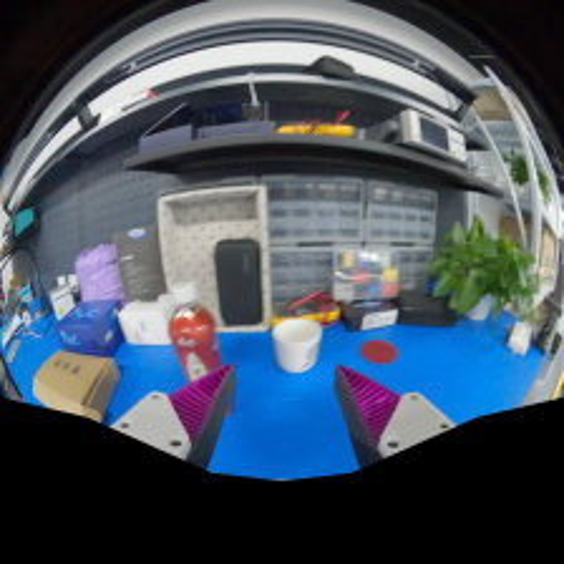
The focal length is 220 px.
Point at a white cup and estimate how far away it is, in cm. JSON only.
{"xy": [303, 353], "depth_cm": 37.9}
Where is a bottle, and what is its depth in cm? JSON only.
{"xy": [192, 328], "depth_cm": 24.3}
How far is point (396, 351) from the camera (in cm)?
43.8
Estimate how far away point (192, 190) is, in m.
0.505
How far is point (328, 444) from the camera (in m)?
0.247
